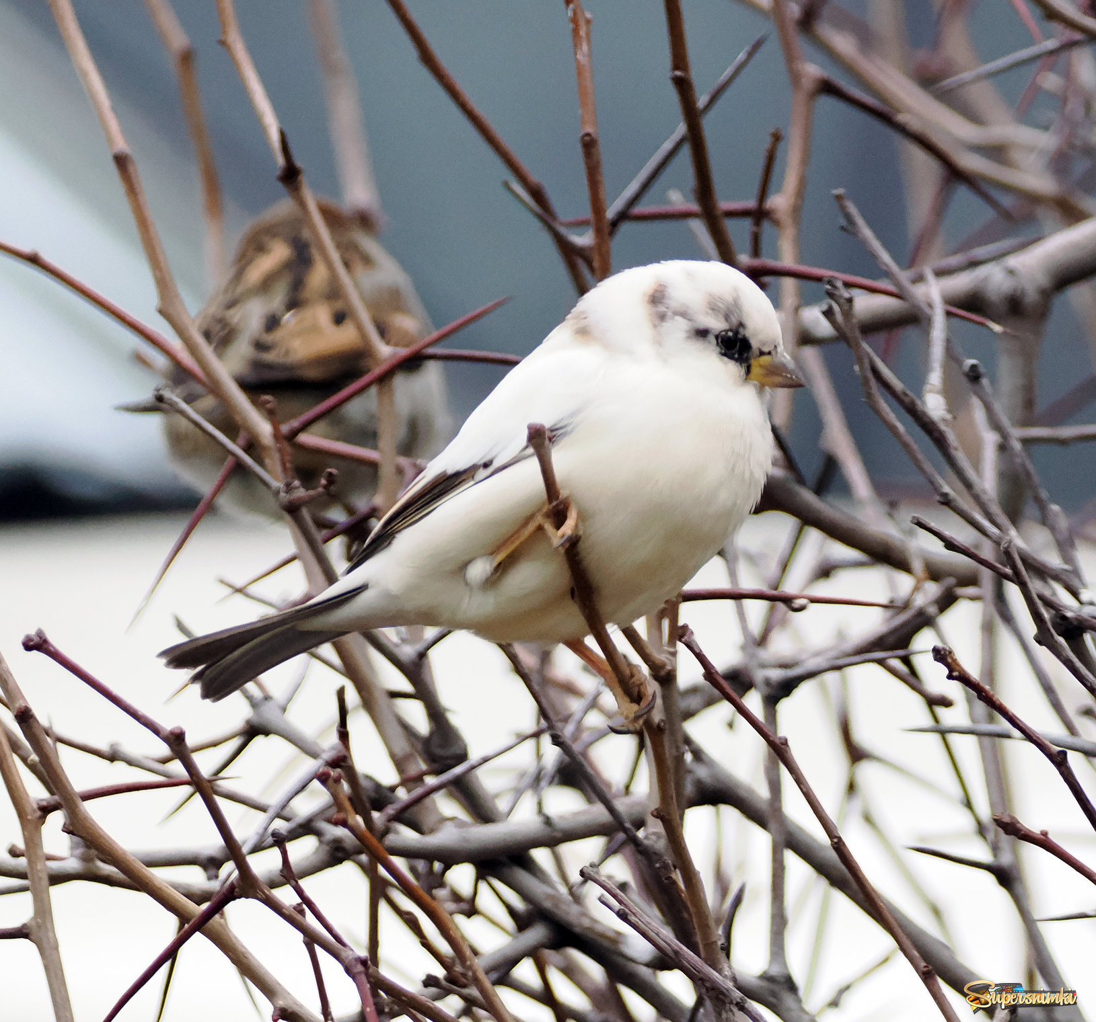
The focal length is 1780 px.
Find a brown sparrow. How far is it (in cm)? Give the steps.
Location: (309, 356)
Edges: (274, 514), (334, 205)
Apparent size = √((334 − 274)² + (514 − 205)²) = 315 px
Physical size ≈ 8.5 cm
Distance from the camera = focal length × physical size / apparent size = 1780 × 8.5 / 315 = 48.0 cm
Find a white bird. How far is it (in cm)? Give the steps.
Location: (607, 454)
Edges: (204, 694), (778, 331)
Apparent size = √((778 − 204)² + (694 − 331)²) = 679 px
Physical size ≈ 12.9 cm
Distance from the camera = focal length × physical size / apparent size = 1780 × 12.9 / 679 = 33.8 cm
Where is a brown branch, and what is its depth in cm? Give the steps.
Location: (825, 825)
Edges: (687, 628), (957, 1018)
Apparent size = √((957 − 687)² + (1018 − 628)²) = 474 px
Physical size ≈ 7.4 cm
Distance from the camera = focal length × physical size / apparent size = 1780 × 7.4 / 474 = 27.8 cm
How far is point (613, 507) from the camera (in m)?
0.318
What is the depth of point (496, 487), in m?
0.333
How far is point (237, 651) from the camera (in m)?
0.355
